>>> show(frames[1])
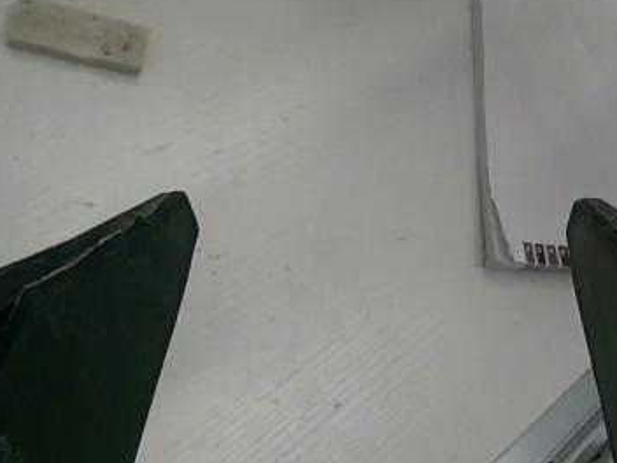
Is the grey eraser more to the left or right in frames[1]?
left
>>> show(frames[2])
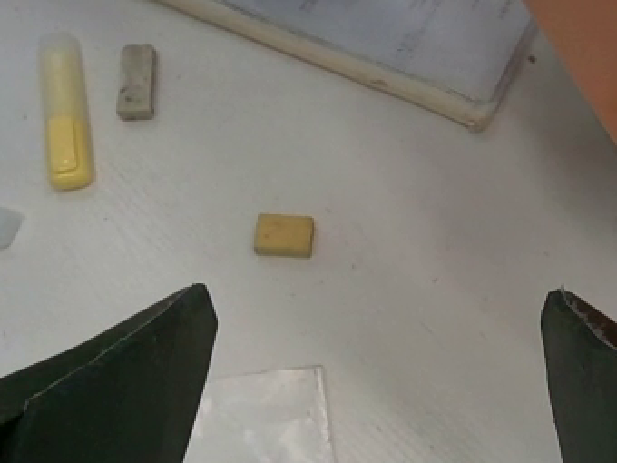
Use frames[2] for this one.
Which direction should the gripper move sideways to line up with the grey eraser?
left
